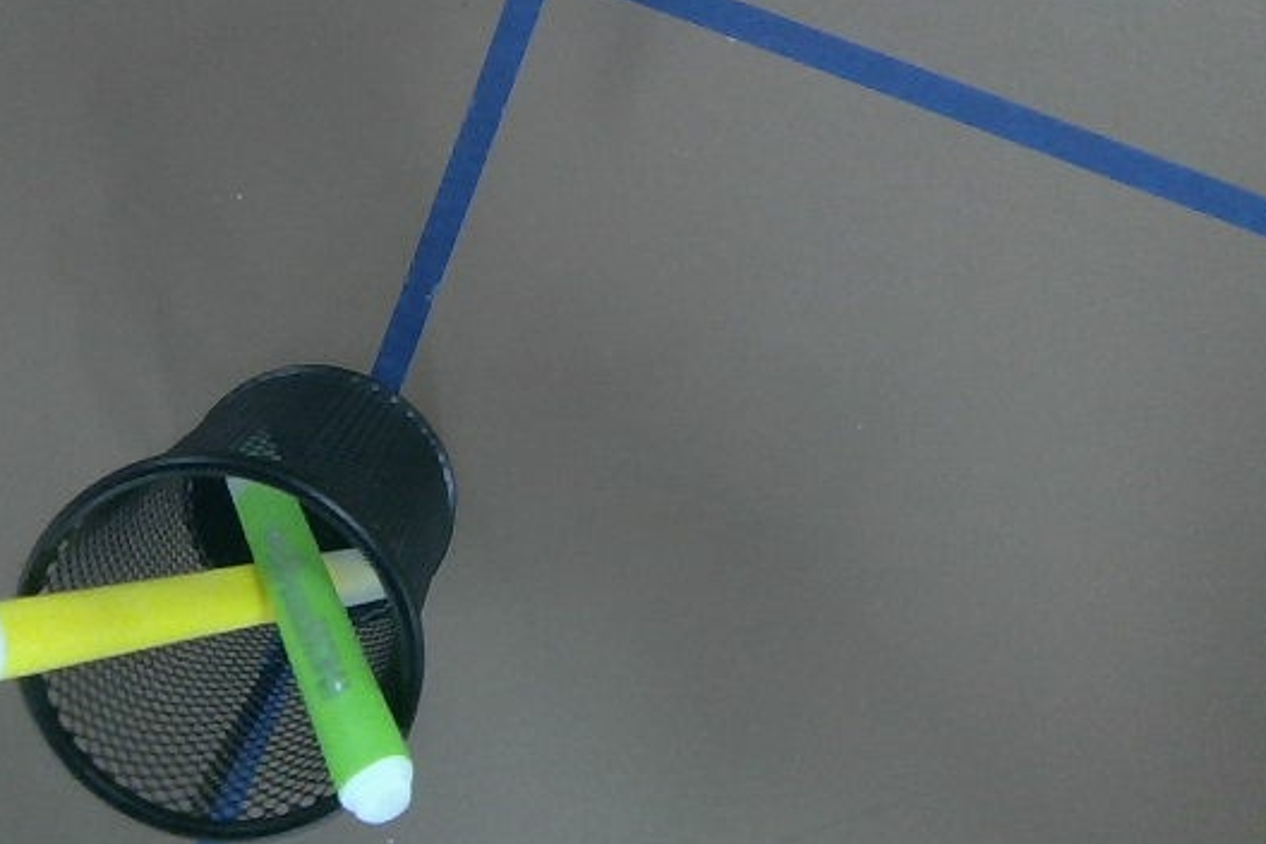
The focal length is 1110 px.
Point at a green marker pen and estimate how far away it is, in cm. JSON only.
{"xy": [363, 744], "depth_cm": 22.6}
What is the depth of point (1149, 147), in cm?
30.4
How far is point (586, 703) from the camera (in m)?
0.337
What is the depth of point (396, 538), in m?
0.254
